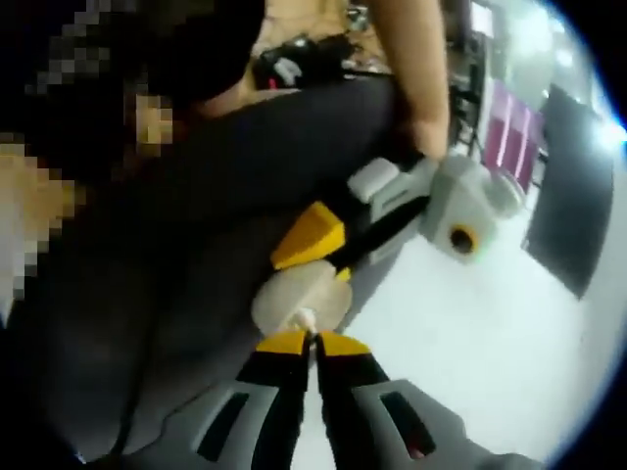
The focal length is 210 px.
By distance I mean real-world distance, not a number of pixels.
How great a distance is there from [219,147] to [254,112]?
0.079 feet

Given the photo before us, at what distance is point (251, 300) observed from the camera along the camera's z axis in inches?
5.27

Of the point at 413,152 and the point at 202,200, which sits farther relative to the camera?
the point at 413,152

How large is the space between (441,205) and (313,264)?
0.106 meters

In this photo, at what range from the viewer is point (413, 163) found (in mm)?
121

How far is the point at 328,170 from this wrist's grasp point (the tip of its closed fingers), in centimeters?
10.1

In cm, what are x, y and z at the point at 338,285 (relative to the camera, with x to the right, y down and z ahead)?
(1.8, 3.6, 14.9)

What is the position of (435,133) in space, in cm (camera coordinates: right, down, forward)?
(11.9, -10.1, 16.1)

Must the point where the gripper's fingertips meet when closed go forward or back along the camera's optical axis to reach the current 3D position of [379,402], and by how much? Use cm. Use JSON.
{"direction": "back", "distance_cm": 8.3}

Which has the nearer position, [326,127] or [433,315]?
[326,127]

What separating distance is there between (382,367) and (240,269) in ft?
2.120

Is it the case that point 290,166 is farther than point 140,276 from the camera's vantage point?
Yes

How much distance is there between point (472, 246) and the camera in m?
0.124

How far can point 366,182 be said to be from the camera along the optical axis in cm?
11.8

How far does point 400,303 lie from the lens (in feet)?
2.326

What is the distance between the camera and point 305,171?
11.9cm

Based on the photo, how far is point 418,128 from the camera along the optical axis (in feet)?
0.542

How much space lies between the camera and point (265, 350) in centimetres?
8.3

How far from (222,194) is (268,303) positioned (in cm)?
7.3

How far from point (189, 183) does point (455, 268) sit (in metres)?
0.995

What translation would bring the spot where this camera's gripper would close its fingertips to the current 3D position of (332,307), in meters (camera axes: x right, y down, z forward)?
(0.002, -0.004, 0.016)

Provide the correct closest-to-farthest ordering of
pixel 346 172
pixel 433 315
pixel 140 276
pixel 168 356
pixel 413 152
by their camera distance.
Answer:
pixel 140 276 → pixel 168 356 → pixel 413 152 → pixel 346 172 → pixel 433 315

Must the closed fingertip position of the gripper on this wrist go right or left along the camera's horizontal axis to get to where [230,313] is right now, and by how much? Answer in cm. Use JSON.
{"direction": "left", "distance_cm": 6.6}

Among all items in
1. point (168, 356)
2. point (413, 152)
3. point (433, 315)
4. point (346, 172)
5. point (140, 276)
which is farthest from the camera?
point (433, 315)

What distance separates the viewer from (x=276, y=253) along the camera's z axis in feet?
0.427

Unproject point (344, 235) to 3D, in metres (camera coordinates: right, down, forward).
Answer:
(0.018, -0.001, 0.126)

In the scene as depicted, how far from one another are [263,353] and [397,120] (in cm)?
22.8
